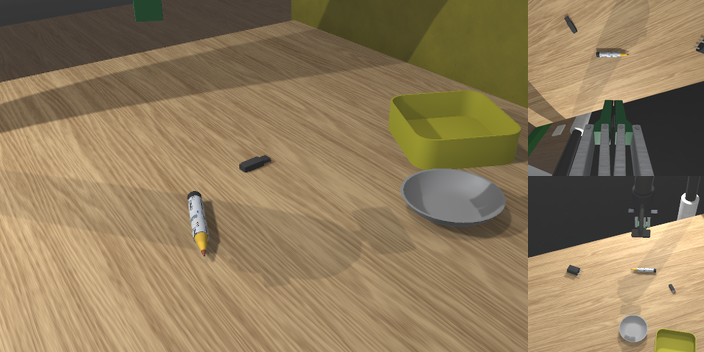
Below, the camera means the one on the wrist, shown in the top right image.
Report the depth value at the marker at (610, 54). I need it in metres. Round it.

0.29

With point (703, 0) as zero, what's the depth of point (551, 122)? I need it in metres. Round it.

0.28

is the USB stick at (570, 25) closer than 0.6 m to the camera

Yes

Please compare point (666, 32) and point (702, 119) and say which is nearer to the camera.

point (666, 32)

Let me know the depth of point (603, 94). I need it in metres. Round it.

0.40

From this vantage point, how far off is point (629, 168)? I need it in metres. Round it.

0.45

